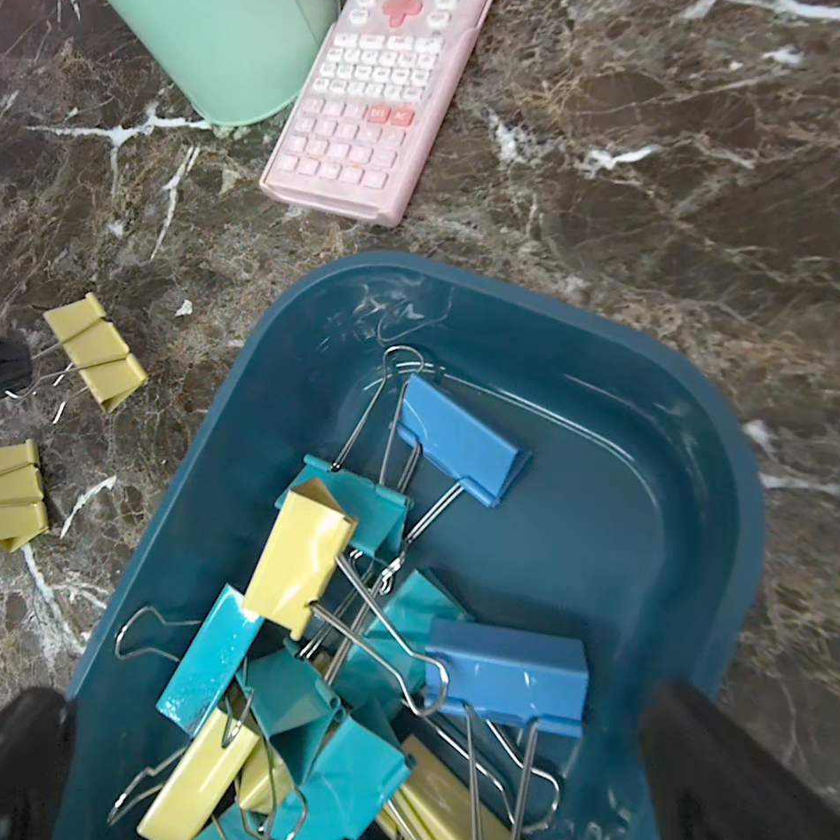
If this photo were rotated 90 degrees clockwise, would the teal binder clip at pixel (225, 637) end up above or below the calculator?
Above

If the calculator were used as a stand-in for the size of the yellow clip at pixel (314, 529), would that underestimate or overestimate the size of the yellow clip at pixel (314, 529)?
Overestimate

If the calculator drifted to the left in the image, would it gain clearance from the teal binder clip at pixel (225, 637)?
No

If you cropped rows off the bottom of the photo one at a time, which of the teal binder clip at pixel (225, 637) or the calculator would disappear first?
The teal binder clip

